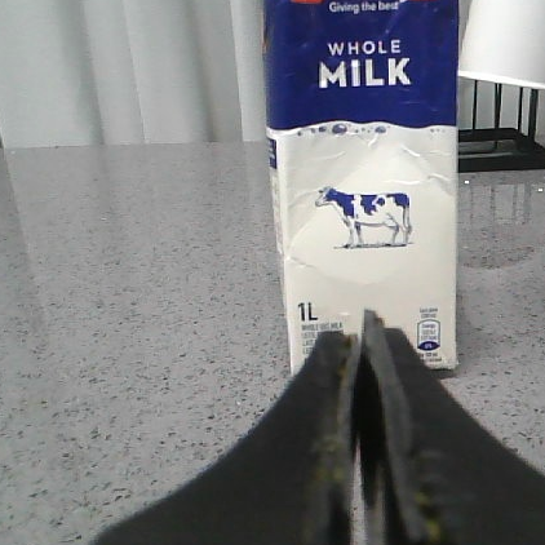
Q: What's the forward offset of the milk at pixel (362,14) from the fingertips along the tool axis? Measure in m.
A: 0.154 m
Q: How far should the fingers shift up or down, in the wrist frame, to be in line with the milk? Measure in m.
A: up 0.062 m
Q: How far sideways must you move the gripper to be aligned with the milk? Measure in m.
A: right 0.004 m
